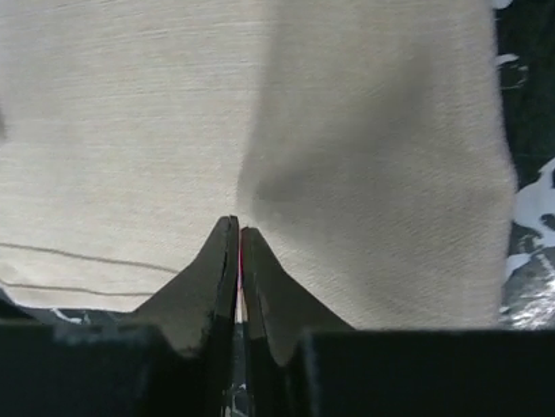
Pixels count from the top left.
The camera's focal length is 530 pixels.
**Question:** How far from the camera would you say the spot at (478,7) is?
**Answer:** Roughly 4.0 inches.

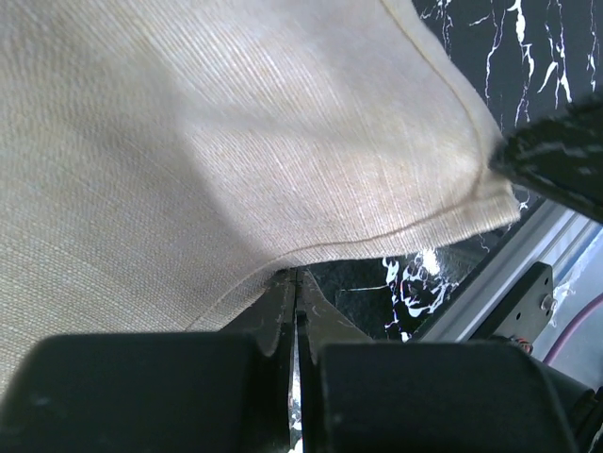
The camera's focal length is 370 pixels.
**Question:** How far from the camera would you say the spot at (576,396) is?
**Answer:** Roughly 8.6 inches.

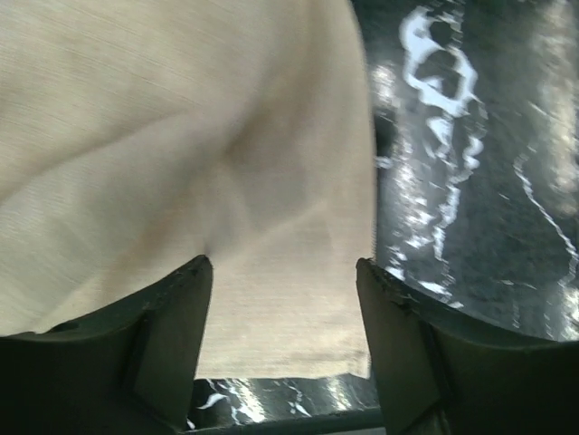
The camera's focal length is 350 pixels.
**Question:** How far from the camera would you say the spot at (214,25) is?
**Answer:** Roughly 5.7 inches.

